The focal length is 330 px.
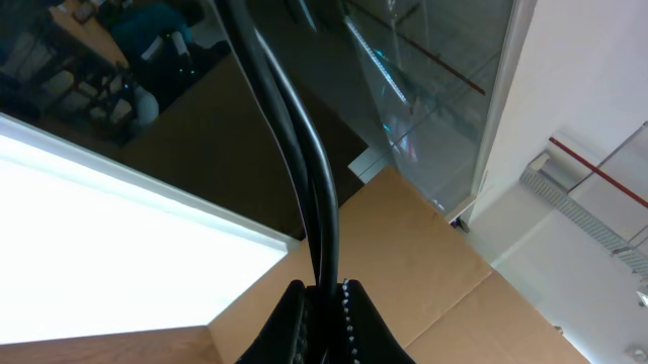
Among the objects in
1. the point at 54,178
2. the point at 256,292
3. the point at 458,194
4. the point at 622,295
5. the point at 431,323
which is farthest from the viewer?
the point at 622,295

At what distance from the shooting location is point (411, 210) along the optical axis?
92.0 centimetres

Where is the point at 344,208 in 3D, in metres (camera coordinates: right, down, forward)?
(0.055, 0.080, 0.988)

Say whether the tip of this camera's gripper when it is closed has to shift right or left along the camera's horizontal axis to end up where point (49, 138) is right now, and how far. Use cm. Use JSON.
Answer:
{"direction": "left", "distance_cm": 35.1}

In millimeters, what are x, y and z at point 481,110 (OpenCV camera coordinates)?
(697, -322, 1473)

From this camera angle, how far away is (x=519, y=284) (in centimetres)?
321.1

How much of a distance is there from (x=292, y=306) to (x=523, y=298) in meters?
0.893

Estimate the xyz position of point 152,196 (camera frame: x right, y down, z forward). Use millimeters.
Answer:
(-293, 24, 551)

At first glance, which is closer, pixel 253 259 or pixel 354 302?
pixel 354 302

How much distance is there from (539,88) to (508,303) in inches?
42.58

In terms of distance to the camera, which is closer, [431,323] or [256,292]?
[431,323]

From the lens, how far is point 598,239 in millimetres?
3059

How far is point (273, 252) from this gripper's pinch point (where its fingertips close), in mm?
904

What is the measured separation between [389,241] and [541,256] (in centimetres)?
305.0

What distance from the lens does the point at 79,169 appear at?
43.8 cm

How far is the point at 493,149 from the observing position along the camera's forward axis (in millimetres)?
1727

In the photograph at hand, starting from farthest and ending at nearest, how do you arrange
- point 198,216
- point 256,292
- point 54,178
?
point 256,292
point 198,216
point 54,178

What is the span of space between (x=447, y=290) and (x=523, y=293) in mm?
2970

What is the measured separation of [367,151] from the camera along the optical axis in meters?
1.094

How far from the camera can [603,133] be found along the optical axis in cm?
235.2

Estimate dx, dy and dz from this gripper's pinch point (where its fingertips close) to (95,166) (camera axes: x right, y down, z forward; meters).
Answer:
(-0.325, -0.056, 0.366)

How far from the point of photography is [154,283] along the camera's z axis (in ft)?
2.325

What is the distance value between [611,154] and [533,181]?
0.837 m

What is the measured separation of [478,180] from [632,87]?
1.002 m

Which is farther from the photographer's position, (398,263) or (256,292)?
(256,292)

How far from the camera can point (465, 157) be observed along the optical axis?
2.080m

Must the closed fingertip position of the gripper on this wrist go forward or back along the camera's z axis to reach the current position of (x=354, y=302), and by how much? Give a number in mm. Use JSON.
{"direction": "back", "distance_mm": 18}
